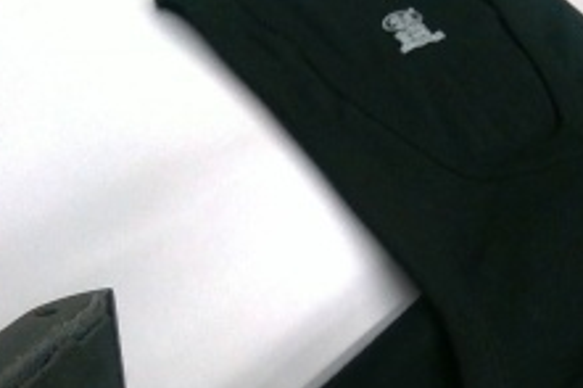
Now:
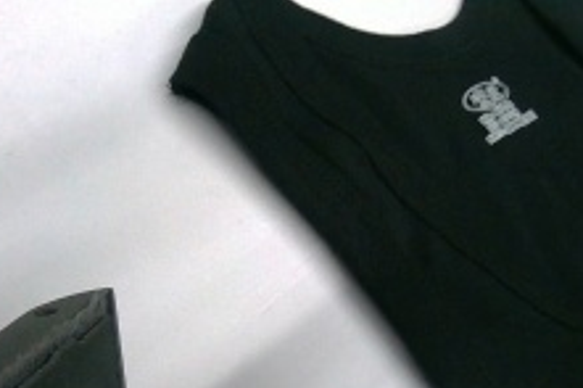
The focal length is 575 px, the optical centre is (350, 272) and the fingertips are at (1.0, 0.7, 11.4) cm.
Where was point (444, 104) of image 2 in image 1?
[367, 24]
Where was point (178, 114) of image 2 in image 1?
[159, 19]
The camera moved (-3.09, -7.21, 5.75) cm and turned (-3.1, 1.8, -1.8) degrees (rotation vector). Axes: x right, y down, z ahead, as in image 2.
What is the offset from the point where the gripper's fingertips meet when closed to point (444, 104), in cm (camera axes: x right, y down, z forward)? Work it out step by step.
Match in image 1: (367, 24)
Lens distortion: small
Corrected for the turn = (367, 24) rotated by (3.1, -1.8, 1.8) degrees = (358, -13)
Shift in y = -13 - 104 = -117 px
Pixels from centre = -13 - 272 = -285 px
Depth = (focal length * move down - pixels from centre * move ahead) / shift = (575 * (-7.21) - (-285) * 5.75) / (-117) = (-4145.75 - (-1638.75)) / (-117) = -2507 / (-117) = 21.4 cm
Right of the camera = (x - centre x) * depth / focal length = (444 - 350) * 21.4 / 575 = 3.5 cm
Down from the camera = (y - centre y) * depth / focal length = (104 - 272) * 21.4 / 575 = -6.3 cm
Offset = (right, down, depth) - fingertips = (3.5, -6.3, 21.4) - (1.0, 0.7, 11.4) = (2.5, -7.0, 10.0) cm
If I closed now, would that point be between the fingertips? no
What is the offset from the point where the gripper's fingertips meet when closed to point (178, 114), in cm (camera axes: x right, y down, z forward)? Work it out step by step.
Match in image 1: (159, 19)
Lens distortion: small
Corrected for the turn = (159, 19) rotated by (3.1, -1.8, 1.8) degrees = (142, -29)
Shift in y = -29 - 114 = -143 px
Pixels from centre = -29 - 272 = -301 px
Depth = (focal length * move down - pixels from centre * move ahead) / shift = (575 * (-7.21) - (-301) * 5.75) / (-143) = (-4145.75 - (-1730.75)) / (-143) = -2415 / (-143) = 16.9 cm
Right of the camera = (x - centre x) * depth / focal length = (178 - 350) * 16.9 / 575 = -5.1 cm
Down from the camera = (y - centre y) * depth / focal length = (114 - 272) * 16.9 / 575 = -4.6 cm
Offset = (right, down, depth) - fingertips = (-5.1, -4.6, 16.9) - (1.0, 0.7, 11.4) = (-6.1, -5.3, 5.5) cm
If I closed now, would that point be between the fingertips? no
